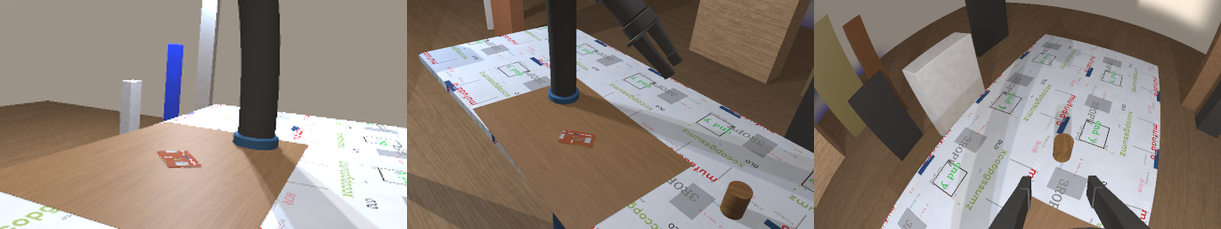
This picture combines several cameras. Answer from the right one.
line length pixel (892, 157) to the cylinder at (1063, 147)	1825 mm
line length pixel (845, 66) to pixel (1216, 42)	3831 mm
line length pixel (995, 103) to pixel (974, 199)	313 mm
line length pixel (848, 182) to pixel (1207, 62)	3978 mm
depth reading for the cylinder at (1063, 147)	406 mm
excess range of pixel (1207, 62) relative to pixel (1216, 42)	183 mm
